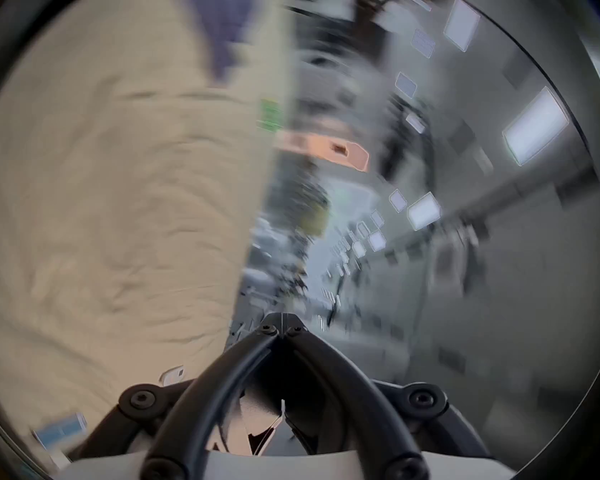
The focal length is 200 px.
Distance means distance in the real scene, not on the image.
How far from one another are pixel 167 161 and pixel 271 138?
571 millimetres

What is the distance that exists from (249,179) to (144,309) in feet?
1.86

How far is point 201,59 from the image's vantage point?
254 millimetres

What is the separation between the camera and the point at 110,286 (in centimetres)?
25.7

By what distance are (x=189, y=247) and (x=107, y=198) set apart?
30.0cm

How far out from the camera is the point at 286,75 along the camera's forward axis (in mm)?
655

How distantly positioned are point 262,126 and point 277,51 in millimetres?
295

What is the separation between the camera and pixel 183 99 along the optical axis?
27.3cm

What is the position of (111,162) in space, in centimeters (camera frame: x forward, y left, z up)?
(19.3, 27.2, 11.0)

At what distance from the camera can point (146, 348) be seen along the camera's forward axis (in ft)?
1.34

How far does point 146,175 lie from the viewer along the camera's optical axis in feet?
0.90

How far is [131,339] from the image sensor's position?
0.34 metres

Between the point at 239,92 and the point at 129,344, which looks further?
the point at 239,92

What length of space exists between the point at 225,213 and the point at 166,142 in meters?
0.37

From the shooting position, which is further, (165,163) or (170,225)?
(170,225)

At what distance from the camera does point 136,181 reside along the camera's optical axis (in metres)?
0.26

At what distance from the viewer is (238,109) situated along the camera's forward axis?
1.525 feet

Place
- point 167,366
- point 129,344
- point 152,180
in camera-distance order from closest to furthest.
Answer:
point 152,180
point 129,344
point 167,366

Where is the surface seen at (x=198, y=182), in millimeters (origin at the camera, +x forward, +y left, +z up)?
(436, 245, 138)

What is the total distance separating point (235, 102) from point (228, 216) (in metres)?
0.38

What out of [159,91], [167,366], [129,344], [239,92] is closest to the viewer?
[159,91]

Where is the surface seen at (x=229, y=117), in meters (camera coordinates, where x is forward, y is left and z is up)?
(0.442, 0.179, 0.318)

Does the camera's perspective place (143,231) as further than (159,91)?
Yes
